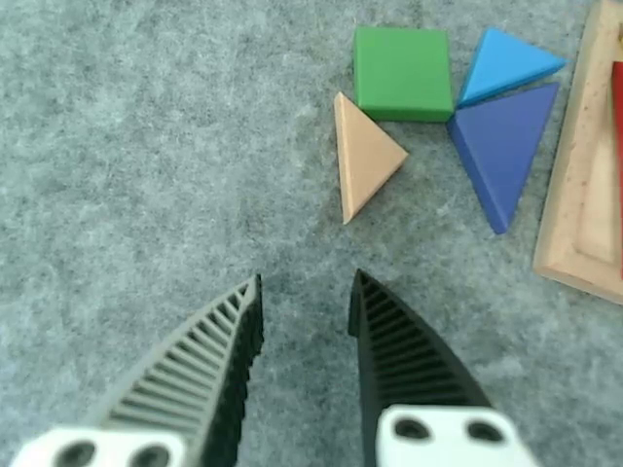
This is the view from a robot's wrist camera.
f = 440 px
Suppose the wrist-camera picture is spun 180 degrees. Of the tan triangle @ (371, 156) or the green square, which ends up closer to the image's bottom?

The green square

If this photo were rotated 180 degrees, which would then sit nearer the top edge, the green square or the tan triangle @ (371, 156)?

The tan triangle

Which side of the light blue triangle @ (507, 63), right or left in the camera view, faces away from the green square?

Right

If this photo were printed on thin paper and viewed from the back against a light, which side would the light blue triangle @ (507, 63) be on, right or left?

Left

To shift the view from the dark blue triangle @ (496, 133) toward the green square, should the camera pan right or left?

Left

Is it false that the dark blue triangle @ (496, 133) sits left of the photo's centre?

Yes

